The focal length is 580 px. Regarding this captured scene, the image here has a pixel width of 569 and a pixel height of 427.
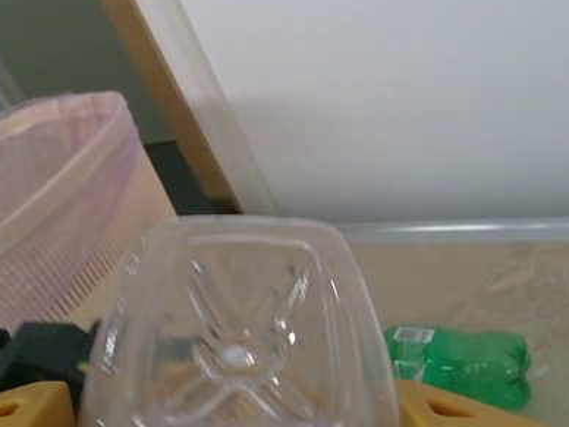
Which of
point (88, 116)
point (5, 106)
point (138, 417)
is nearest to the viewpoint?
point (138, 417)

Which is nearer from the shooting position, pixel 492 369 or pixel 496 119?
pixel 492 369

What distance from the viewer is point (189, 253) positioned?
101 millimetres

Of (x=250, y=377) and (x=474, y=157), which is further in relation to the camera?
(x=474, y=157)

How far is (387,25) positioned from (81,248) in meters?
0.395

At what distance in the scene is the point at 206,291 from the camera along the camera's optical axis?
96 millimetres

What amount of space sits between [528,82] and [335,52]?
0.204 m

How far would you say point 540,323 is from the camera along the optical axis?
54.9 cm

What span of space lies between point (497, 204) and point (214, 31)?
40.7 cm

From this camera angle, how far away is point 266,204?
893 millimetres

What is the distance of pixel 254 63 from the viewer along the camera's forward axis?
0.722m

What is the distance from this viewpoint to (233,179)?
0.880m

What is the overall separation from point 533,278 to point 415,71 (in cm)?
24.7

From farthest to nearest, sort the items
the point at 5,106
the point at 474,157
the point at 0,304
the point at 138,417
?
1. the point at 5,106
2. the point at 474,157
3. the point at 0,304
4. the point at 138,417

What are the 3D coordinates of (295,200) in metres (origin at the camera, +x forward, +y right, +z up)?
(0.863, 0.014, 0.020)

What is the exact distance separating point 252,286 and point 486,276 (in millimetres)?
557

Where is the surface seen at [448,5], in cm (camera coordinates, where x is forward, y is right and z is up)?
(58.8, 16.1, 20.7)

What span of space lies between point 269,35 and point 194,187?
359 mm

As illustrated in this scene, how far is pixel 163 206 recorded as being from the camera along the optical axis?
561 mm

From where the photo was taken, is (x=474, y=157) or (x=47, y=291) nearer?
(x=47, y=291)

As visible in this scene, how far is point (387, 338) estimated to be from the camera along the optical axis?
0.514m

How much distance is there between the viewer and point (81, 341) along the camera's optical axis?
0.163 metres

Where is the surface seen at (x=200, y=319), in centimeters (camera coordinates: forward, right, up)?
(9.2, -1.4, -1.7)
